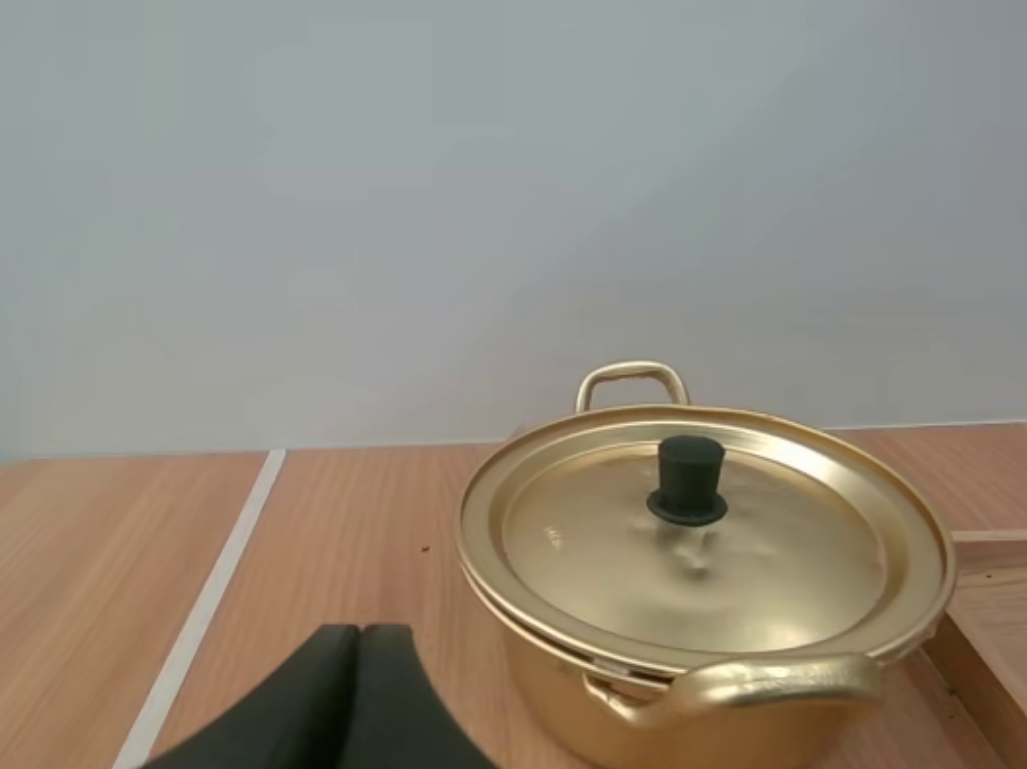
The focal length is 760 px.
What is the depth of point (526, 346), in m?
0.458
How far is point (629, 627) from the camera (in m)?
0.232
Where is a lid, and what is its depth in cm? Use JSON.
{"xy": [672, 537], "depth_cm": 26.0}
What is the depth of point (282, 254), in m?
0.435
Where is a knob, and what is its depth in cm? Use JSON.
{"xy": [686, 498], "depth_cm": 26.6}
